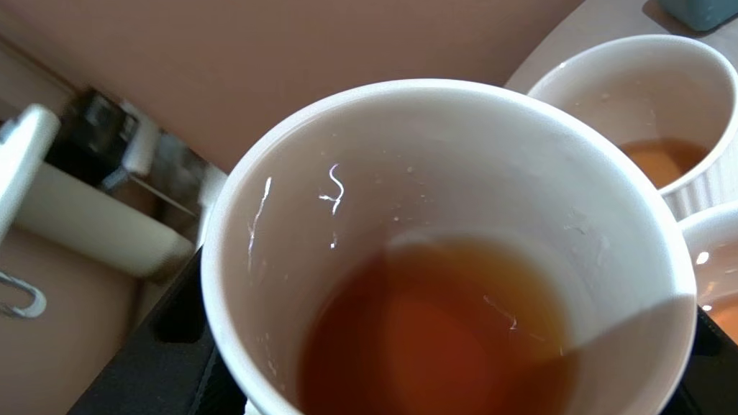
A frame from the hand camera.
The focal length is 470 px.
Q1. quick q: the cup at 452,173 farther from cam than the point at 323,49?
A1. no

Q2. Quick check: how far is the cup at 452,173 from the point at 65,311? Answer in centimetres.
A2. 207.1 cm

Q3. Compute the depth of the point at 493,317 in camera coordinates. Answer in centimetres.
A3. 13.2 cm

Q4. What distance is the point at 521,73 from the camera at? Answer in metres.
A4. 0.419 m

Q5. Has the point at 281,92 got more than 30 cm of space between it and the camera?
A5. yes

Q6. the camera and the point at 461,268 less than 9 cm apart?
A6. no

